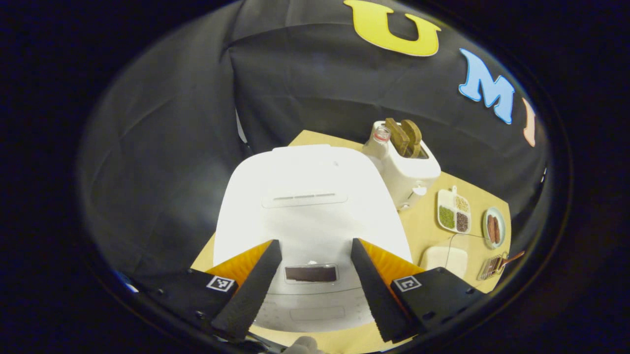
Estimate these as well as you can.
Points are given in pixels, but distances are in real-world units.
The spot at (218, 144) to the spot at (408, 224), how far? Approximately 86.3 cm.
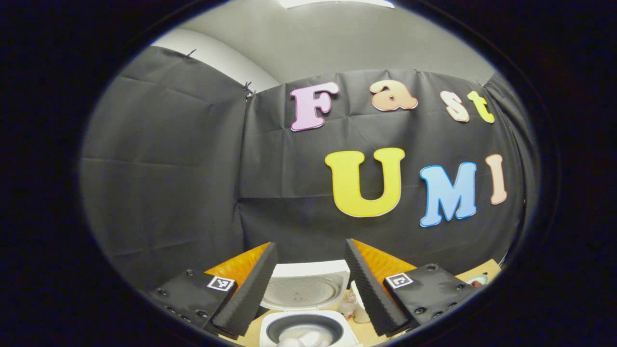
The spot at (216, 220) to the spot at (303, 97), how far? Approximately 98.1 cm.
